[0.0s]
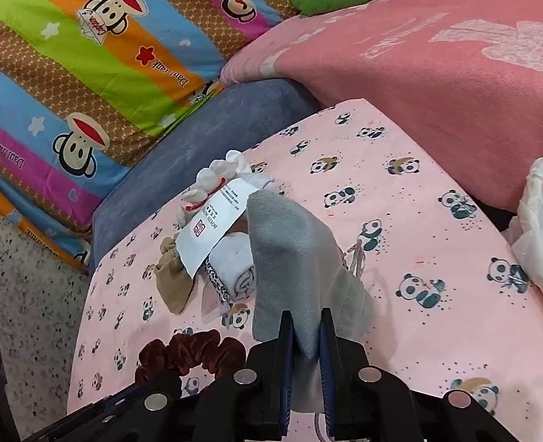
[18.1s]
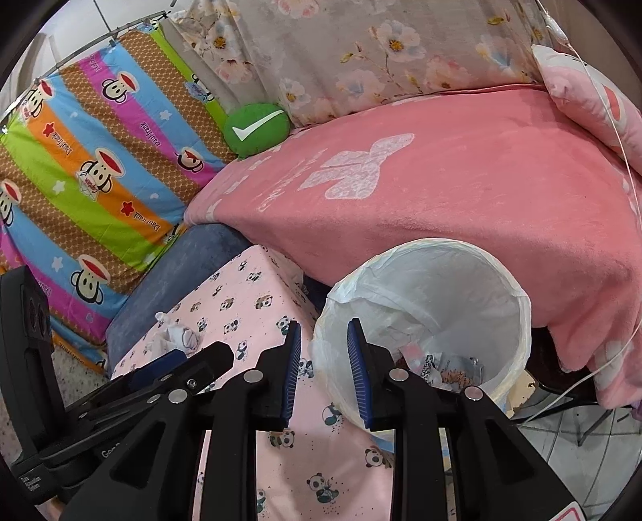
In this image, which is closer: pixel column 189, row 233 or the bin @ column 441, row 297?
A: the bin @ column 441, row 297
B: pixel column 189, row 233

A

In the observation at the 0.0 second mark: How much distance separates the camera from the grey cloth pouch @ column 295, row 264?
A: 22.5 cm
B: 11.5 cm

B

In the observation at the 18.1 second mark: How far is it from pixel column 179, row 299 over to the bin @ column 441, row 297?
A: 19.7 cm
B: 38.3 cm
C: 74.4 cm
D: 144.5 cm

C

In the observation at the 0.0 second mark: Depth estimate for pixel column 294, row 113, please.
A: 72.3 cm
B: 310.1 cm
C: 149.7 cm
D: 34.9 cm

A

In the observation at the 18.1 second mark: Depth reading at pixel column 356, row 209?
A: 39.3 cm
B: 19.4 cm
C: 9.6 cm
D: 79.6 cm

A

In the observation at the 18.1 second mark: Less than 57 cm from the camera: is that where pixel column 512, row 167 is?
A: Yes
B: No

A

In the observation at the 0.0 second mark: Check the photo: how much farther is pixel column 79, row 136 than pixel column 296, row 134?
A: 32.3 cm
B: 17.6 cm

A

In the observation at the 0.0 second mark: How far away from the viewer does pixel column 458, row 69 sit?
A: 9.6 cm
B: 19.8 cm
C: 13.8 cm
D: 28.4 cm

D

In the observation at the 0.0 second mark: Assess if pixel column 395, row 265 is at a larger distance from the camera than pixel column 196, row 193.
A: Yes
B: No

B

